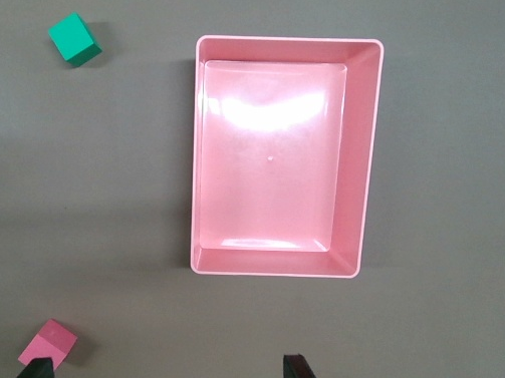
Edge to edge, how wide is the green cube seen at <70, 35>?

approx. 2.1 inches

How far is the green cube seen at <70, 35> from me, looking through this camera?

approx. 21.5 inches

